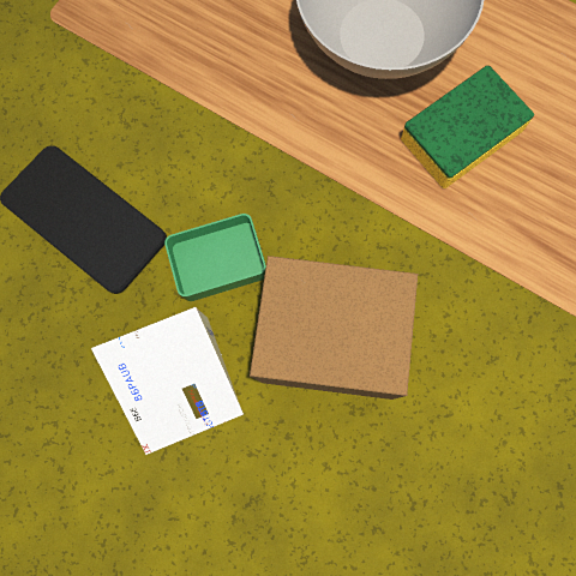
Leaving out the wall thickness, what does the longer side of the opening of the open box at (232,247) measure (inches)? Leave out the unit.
3
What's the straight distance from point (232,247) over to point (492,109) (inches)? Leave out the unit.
11
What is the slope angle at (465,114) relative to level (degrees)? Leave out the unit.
0
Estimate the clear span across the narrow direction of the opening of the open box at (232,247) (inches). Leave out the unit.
2
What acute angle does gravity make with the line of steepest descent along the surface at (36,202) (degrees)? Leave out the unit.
90
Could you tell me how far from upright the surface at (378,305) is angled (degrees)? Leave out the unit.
90
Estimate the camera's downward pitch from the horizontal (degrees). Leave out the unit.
77
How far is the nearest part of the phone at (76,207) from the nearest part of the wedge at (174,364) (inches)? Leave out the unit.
2
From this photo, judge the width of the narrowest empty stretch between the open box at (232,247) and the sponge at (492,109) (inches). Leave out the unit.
6
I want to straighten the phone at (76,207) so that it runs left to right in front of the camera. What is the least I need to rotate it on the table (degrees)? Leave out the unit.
39
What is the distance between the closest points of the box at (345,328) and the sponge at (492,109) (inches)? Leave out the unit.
4
